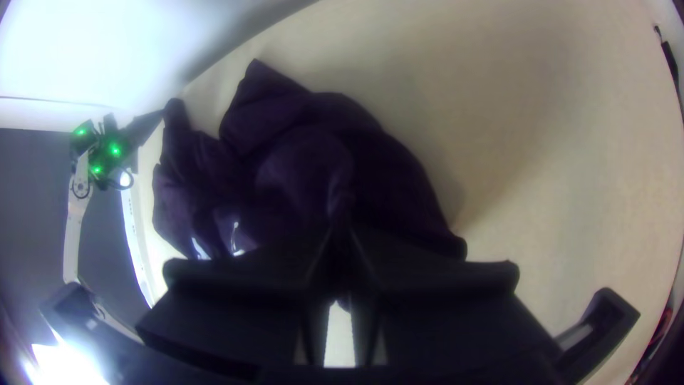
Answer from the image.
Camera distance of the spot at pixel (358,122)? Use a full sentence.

The spot at pixel (358,122) is at a depth of 205 mm.

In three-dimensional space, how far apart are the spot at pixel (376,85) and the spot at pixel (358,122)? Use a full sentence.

A straight line from the spot at pixel (376,85) to the spot at pixel (358,122) would be 55 mm long.

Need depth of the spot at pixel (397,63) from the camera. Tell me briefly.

The depth of the spot at pixel (397,63) is 223 mm.

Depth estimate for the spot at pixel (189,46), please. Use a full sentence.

The camera is separated from the spot at pixel (189,46) by 552 mm.

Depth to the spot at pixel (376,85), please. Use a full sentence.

The distance from the camera to the spot at pixel (376,85) is 233 mm.

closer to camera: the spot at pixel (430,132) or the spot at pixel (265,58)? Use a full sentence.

Measured from the camera, the closer of the spot at pixel (430,132) and the spot at pixel (265,58) is the spot at pixel (430,132).

